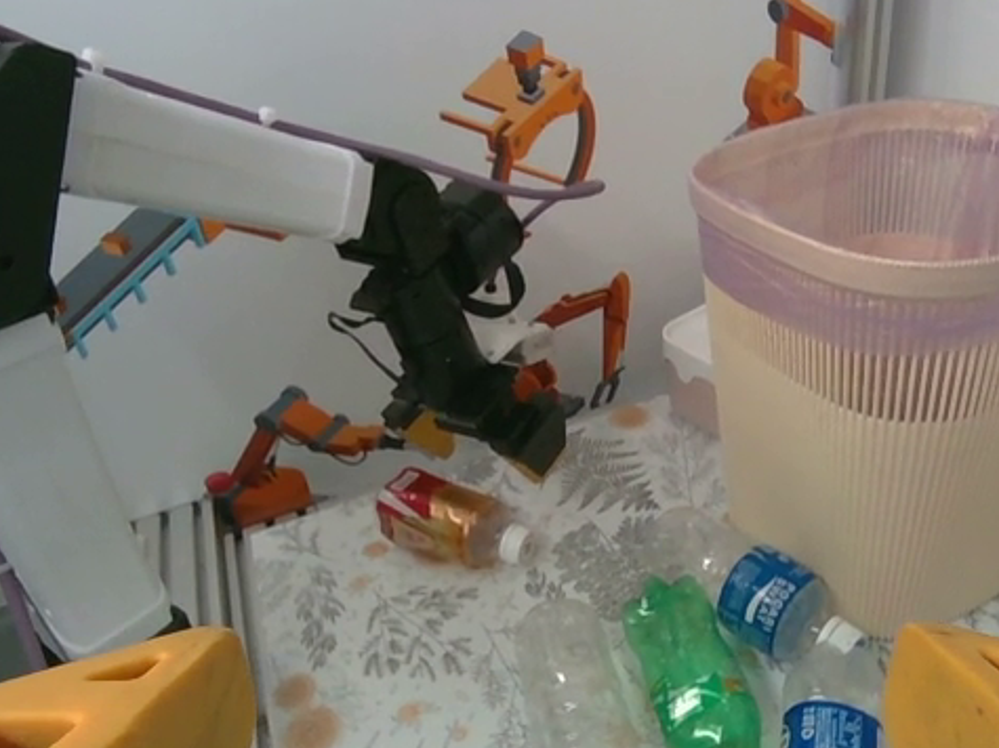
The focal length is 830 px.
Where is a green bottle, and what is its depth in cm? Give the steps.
Location: (699, 692)
Opposite edges: (660, 723), (749, 690)
Span in pixels = √((749 − 660)² + (723 − 690)²) = 95 px
True span ≈ 5.7 cm
Depth = focal length × true span / span in pixels = 830 × 5.7 / 95 = 49.8 cm
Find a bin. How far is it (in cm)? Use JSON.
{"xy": [924, 267], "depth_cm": 39.7}
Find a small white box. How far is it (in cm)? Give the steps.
Location: (684, 335)
Opposite edges: (683, 316), (695, 422)
Span in pixels = √((695 − 683)² + (422 − 316)²) = 107 px
True span ≈ 10.3 cm
Depth = focal length × true span / span in pixels = 830 × 10.3 / 107 = 79.9 cm
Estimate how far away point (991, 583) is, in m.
0.571
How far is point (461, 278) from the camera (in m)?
0.561
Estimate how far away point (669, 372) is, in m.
0.803
